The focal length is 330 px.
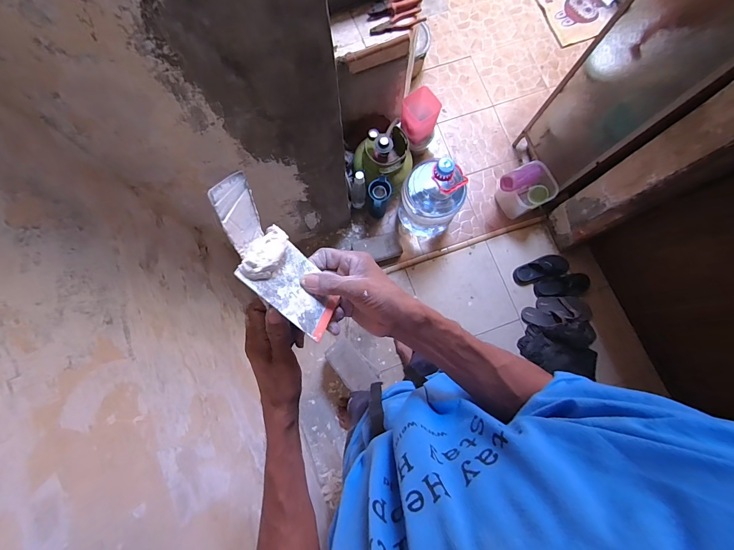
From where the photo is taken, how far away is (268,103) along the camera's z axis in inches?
25.81

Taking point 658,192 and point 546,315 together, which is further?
point 546,315

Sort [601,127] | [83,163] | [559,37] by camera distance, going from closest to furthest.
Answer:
[83,163] → [601,127] → [559,37]

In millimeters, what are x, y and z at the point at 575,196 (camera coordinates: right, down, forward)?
(854, -323, 1351)

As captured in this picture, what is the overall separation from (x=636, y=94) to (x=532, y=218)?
2.075 feet

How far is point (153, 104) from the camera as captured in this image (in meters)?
0.56

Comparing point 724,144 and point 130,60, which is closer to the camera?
point 130,60

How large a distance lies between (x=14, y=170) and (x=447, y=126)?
1.59 meters

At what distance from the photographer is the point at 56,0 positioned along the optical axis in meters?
0.39

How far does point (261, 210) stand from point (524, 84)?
1569 mm

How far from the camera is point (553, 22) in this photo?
1825 millimetres

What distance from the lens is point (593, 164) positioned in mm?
1204

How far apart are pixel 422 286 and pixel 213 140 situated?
1.05m

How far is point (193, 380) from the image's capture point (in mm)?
726

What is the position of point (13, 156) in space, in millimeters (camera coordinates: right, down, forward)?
(-486, -162, 452)

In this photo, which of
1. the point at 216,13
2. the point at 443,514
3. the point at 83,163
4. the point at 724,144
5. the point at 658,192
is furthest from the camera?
the point at 658,192

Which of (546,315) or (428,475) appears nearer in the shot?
(428,475)

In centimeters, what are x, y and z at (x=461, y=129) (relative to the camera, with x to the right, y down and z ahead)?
(47.5, -73.6, 166.0)

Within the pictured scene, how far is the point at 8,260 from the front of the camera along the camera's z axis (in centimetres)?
40.7

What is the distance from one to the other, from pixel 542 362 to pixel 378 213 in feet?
3.26

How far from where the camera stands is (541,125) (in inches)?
54.82

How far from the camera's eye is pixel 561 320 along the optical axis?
4.747ft

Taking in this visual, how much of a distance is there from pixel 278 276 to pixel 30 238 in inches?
15.49
